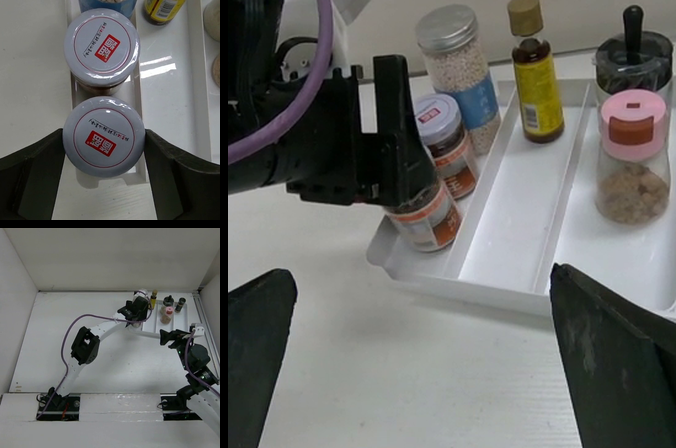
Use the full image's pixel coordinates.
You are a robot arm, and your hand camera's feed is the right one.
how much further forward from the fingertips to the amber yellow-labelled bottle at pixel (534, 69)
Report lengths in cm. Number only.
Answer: 31.2
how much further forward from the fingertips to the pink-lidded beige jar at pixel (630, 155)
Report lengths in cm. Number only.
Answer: 19.2
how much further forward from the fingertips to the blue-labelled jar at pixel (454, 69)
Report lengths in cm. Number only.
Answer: 31.1
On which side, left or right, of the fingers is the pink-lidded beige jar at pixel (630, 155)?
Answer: right
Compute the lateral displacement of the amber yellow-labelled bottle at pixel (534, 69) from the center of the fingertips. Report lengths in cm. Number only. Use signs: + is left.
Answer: -9.7
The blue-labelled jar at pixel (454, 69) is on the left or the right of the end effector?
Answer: right
